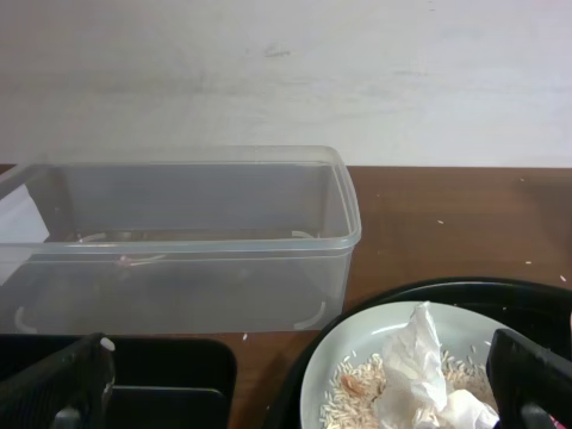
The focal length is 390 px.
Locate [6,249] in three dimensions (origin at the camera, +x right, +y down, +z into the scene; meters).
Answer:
(-0.185, 0.023, 0.263)

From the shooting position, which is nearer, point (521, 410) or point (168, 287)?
point (521, 410)

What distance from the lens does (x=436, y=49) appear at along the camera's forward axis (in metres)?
0.532

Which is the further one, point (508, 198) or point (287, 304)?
point (508, 198)

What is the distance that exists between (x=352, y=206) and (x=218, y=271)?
0.372 feet

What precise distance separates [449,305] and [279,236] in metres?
0.196

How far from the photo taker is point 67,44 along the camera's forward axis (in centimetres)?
55.0

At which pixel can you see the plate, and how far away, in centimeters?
[356, 355], 28.9 centimeters

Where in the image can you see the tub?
[160, 238]

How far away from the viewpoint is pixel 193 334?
1.054ft

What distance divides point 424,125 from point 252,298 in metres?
0.425

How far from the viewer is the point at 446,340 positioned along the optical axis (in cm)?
29.9

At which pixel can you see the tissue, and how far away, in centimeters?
[422,375], 21.6 centimeters

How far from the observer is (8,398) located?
0.066 metres

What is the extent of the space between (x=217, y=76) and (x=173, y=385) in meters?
0.431

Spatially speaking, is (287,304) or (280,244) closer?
(280,244)

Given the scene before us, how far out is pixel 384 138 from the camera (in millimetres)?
597

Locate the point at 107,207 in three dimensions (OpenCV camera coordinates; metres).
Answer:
(-0.203, -0.008, 0.450)

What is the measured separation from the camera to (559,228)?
1.477ft

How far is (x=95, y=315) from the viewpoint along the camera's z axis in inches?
11.97
